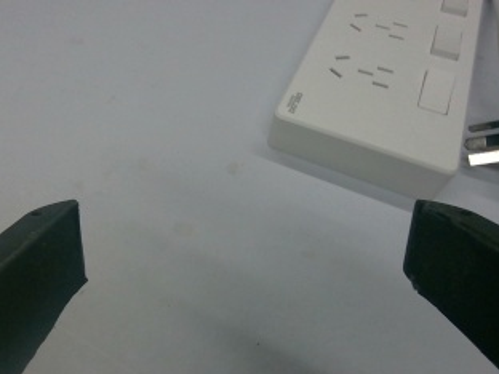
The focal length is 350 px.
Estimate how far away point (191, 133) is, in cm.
19.7
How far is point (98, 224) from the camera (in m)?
0.167
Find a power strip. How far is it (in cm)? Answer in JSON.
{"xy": [370, 115], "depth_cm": 16.8}
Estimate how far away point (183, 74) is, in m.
0.224
